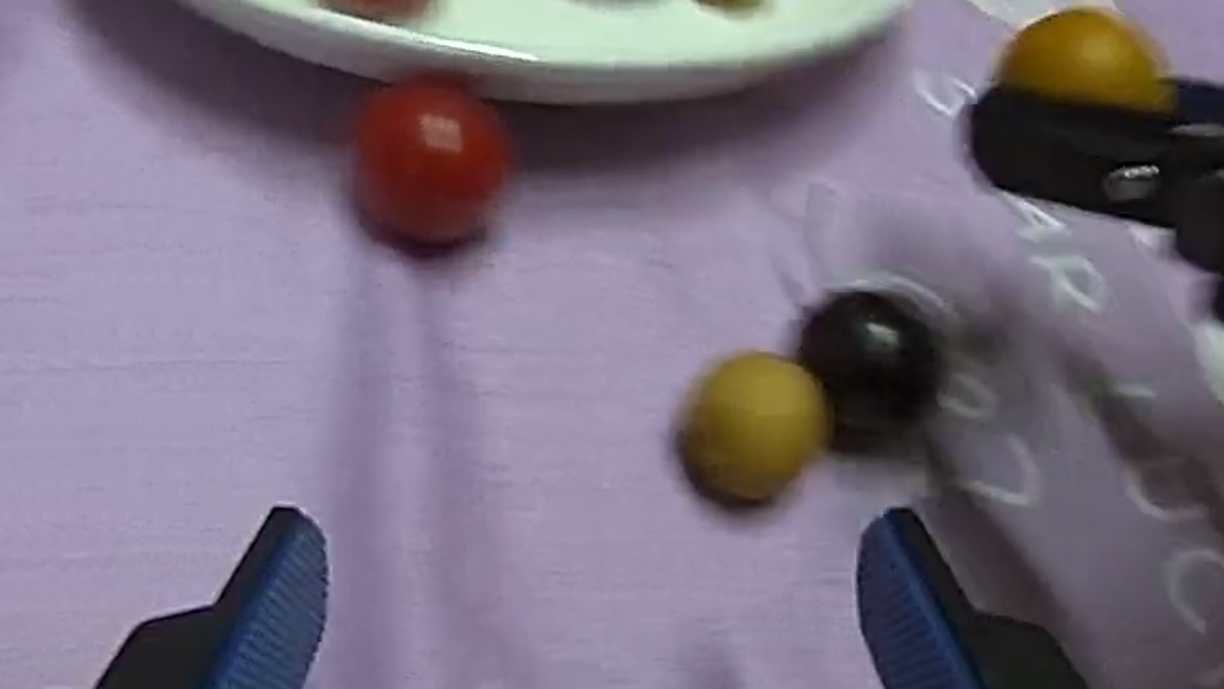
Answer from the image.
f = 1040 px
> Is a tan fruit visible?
yes
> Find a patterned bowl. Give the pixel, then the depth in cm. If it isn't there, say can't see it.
can't see it
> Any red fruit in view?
yes
